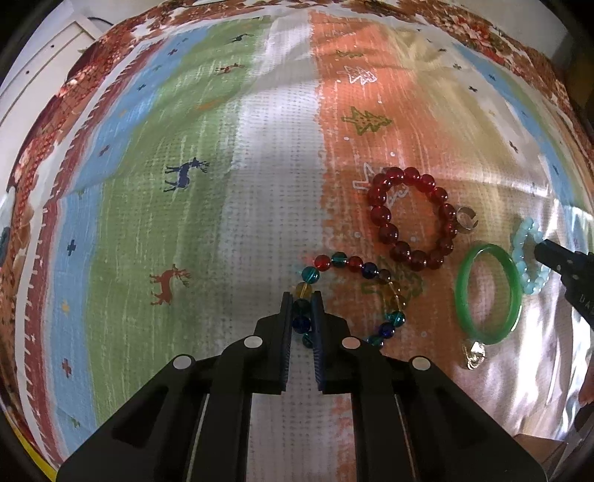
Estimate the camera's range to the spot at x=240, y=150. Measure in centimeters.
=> Close to 15.2 centimeters.
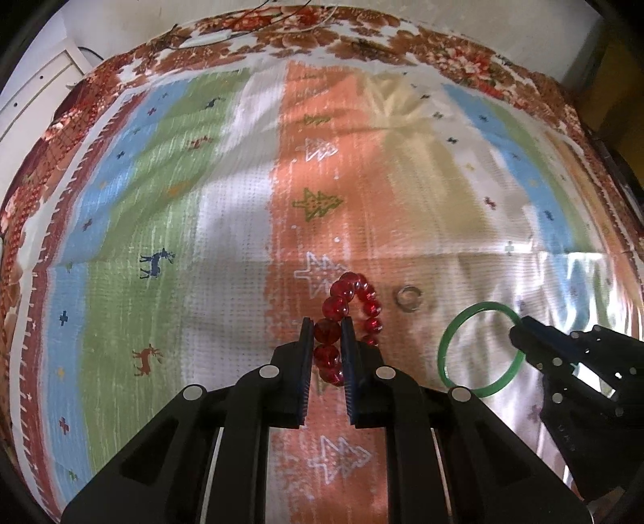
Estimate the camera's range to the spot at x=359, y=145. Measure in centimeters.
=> Close to 24.9 centimeters.
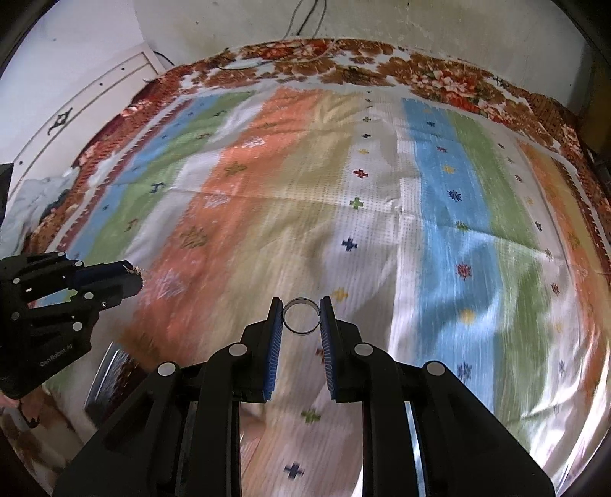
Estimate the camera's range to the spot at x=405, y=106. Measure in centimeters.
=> Close to 42.5 centimeters.
